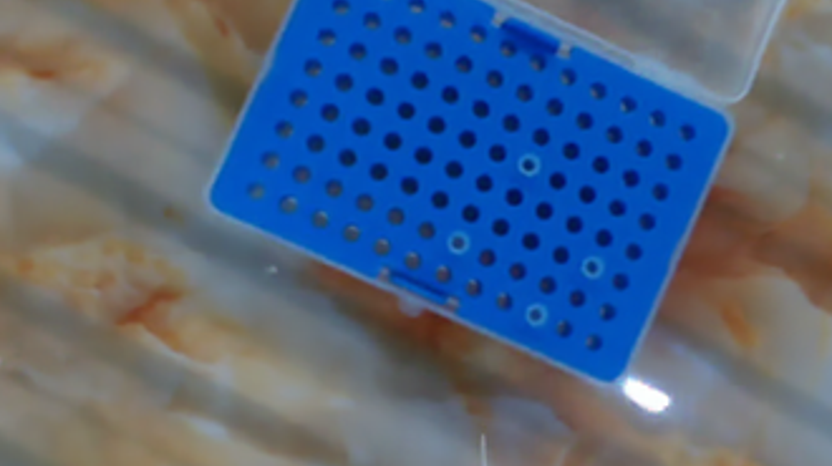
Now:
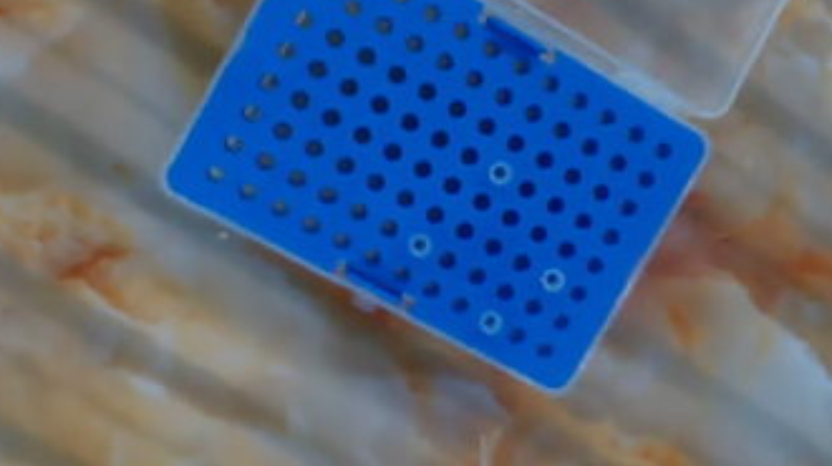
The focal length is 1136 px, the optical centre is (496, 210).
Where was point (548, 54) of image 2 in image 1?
[564, 49]
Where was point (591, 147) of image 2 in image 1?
[615, 134]
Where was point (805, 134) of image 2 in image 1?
out of view
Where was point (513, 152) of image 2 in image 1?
[539, 145]
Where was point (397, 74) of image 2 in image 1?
[419, 80]
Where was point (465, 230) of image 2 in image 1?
[501, 226]
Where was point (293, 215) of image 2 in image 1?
[334, 224]
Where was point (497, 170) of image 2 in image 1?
[526, 163]
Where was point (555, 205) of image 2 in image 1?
[587, 194]
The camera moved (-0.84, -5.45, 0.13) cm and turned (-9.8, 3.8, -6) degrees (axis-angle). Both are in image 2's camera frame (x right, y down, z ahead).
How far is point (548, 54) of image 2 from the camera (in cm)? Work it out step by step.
Match in image 1: (564, 49)
Lens distortion: small
Without the rotation = (564, 49) rotated by (9.8, -3.8, 6) degrees = (517, -151)
Disparity in y = -151 − 54 = -205 px
Pixels from centre = -151 − 210 = -361 px
Depth = (focal length × move down − pixels from centre × move ahead) ÷ disparity = (1136 × (-5.45) − (-361) × 0.13) ÷ (-205) = (-6191.2 − (-46.93)) ÷ (-205) = -6144.27 ÷ (-205) = 30.0 cm
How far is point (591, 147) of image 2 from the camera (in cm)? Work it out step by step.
Match in image 1: (615, 134)
Lens distortion: small
Without the rotation = (615, 134) rotated by (9.8, -3.8, 6) degrees = (559, -55)
Disparity in y = -55 − 147 = -202 px
Pixels from centre = -55 − 210 = -265 px
Depth = (focal length × move down − pixels from centre × move ahead) ÷ disparity = (1136 × (-5.45) − (-265) × 0.13) ÷ (-202) = (-6191.2 − (-34.45)) ÷ (-202) = -6156.75 ÷ (-202) = 30.5 cm
